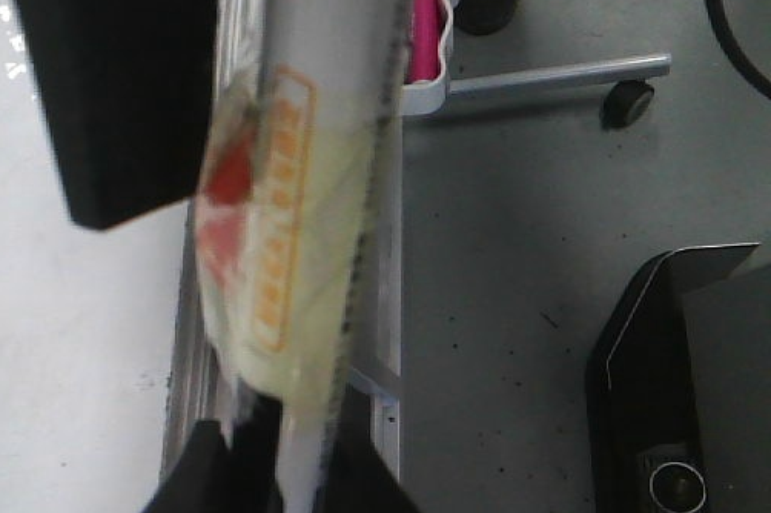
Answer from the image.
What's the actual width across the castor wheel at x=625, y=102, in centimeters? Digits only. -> 5.5
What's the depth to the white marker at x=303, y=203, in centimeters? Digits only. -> 8.3
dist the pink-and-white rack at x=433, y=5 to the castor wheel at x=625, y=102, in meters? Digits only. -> 0.763
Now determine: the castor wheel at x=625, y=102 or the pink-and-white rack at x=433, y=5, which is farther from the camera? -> castor wheel
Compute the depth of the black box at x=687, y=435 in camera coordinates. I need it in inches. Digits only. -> 29.5
